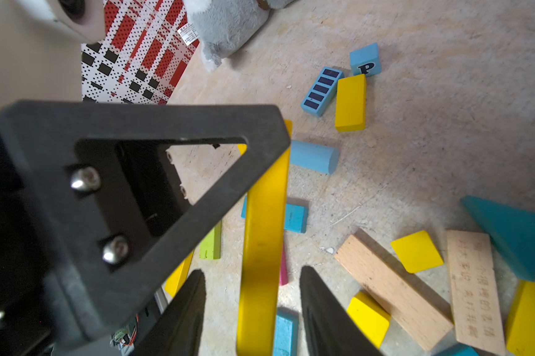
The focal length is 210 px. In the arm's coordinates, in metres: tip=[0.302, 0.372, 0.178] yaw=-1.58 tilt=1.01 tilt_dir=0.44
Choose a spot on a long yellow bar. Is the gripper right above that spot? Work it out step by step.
Long yellow bar: at (255, 337)
Where the gripper would land: (250, 286)
Gap right in the picture ≈ 0.005 m
Gap up in the picture ≈ -0.016 m
Picture right, in the arm's axes = (cos(yaw), sin(yaw)) = (cos(-1.58), sin(-1.58)) = (-0.009, -1.000)
Picture up, in the arm's axes = (-sin(yaw), cos(yaw)) = (1.000, -0.009)
Move = gap right × picture right + gap up × picture up = 0.005 × (-0.009, -1.000) + (-0.016) × (1.000, -0.009) = (-0.016, -0.005) m
New position = tip + move = (0.302, 0.372) + (-0.016, -0.005) = (0.286, 0.367) m
Length of the move = √((-0.016)² + (-0.005)²) = 0.017 m
Lined up (within 0.02 m)? 0.017 < 0.02, so yes
